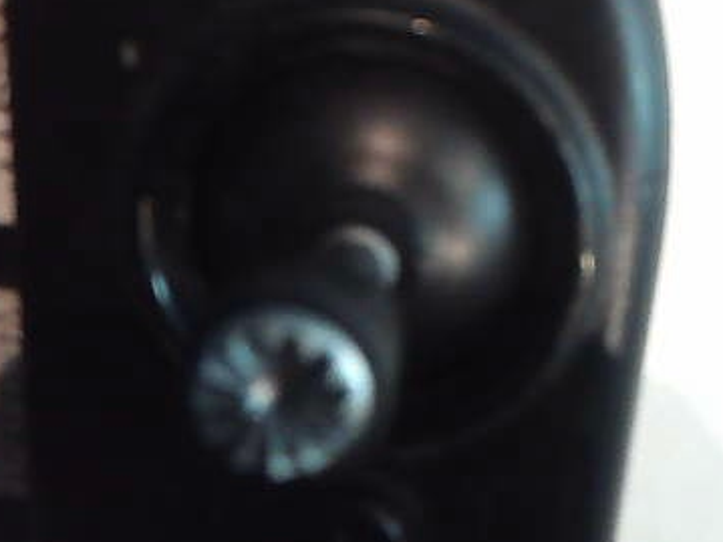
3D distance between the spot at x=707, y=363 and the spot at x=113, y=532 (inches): 3
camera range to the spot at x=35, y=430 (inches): 3
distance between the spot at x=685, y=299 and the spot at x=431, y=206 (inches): 2
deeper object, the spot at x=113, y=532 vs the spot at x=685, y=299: spot at x=685, y=299
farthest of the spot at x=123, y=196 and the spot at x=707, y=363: spot at x=707, y=363
